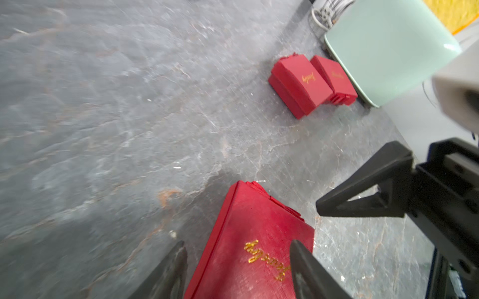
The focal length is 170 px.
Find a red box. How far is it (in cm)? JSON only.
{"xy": [297, 81], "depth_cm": 24.5}
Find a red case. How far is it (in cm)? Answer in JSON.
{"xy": [243, 268], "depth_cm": 11.3}
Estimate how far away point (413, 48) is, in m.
0.327
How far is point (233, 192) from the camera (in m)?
0.137
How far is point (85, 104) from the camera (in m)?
0.141
